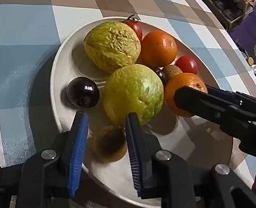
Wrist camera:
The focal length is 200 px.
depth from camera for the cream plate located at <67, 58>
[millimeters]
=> approx. 181 mm
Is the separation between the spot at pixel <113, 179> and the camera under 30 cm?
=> yes
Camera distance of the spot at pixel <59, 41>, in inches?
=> approx. 8 in
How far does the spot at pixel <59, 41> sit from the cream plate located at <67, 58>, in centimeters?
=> approx. 5 cm
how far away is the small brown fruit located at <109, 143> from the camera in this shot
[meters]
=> approx. 0.15 m
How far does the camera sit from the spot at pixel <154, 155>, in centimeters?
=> approx. 9 cm
